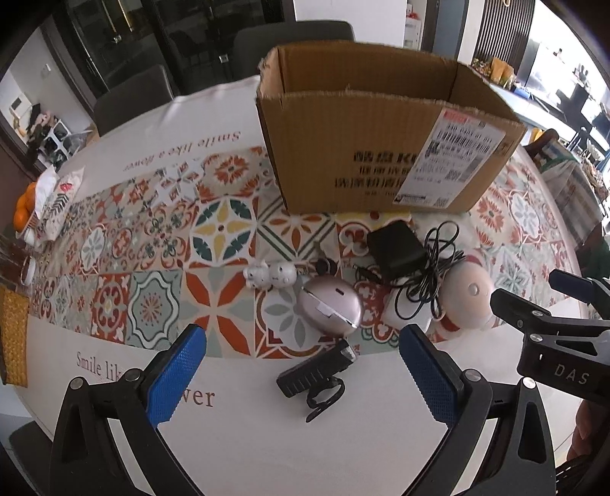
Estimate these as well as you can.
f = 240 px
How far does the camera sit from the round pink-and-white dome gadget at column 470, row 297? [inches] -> 7.1 in
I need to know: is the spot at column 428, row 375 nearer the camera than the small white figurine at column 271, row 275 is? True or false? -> true
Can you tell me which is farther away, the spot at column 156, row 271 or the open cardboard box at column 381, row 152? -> the spot at column 156, row 271
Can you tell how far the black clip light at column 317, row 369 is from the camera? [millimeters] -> 178 mm
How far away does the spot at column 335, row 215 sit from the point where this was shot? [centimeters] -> 26.2 cm
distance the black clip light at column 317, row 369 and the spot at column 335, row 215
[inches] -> 6.5 in
